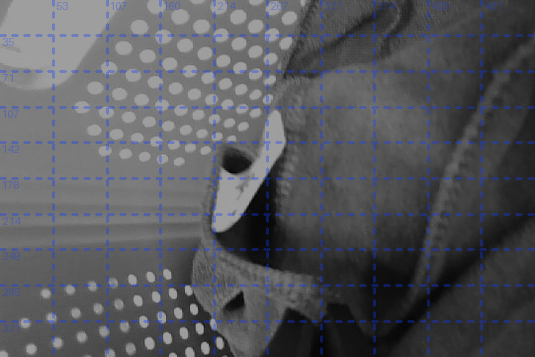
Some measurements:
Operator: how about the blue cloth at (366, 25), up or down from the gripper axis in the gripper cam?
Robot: up
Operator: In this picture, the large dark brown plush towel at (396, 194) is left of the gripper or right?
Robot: right
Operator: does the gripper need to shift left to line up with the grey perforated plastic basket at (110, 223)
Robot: yes
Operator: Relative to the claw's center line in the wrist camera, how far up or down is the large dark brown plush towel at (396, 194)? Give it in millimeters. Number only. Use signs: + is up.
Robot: +29
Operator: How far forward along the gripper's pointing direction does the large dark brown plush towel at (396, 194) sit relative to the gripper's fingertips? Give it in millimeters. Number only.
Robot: 25
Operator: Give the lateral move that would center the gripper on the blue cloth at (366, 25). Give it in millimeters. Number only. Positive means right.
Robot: +23
